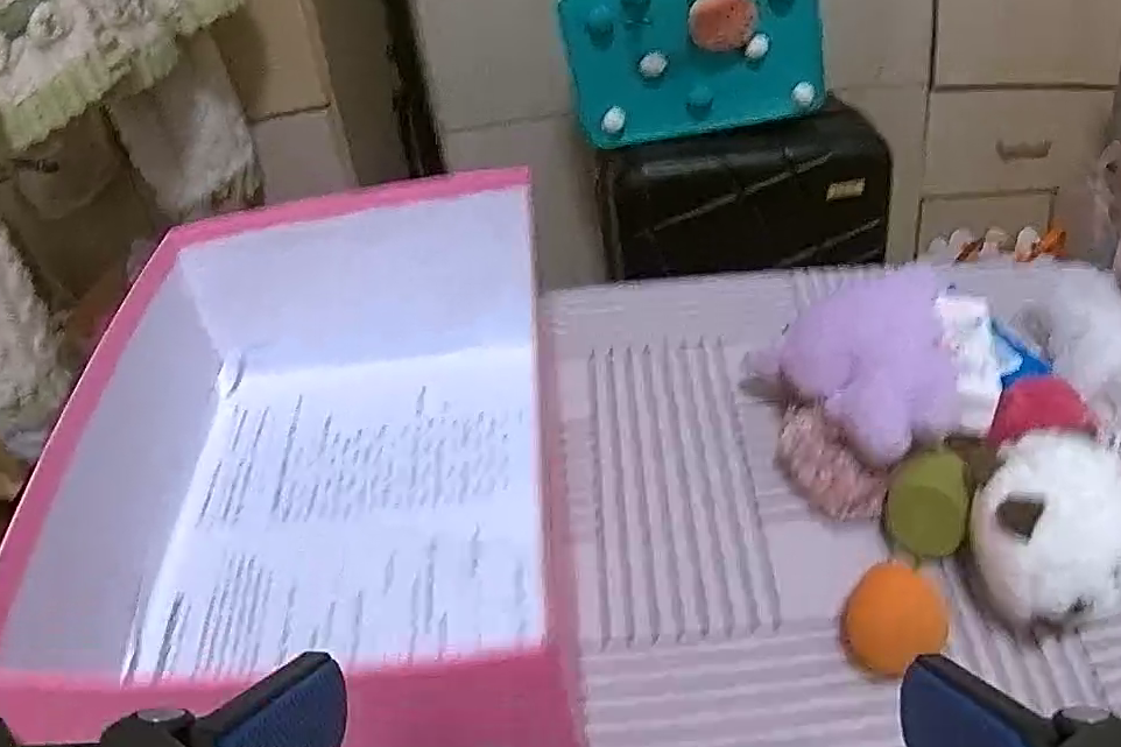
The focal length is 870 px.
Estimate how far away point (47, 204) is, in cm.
114.0
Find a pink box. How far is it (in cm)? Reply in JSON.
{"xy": [303, 441], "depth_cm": 44.6}
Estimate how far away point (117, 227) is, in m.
1.210
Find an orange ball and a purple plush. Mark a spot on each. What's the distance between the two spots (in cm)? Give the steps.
Orange ball: at (893, 614), depth ≈ 30.9 cm
Purple plush: at (867, 351), depth ≈ 36.5 cm
Offset across the image ≈ 10.5 cm
Depth offset = 36.5 - 30.9 = 5.6 cm
Distance = √(offset across the image² + depth offset²) = √(10.5² + 5.6²) = 11.9 cm
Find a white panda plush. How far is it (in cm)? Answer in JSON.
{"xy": [1060, 514], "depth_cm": 29.2}
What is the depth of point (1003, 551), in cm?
30.3
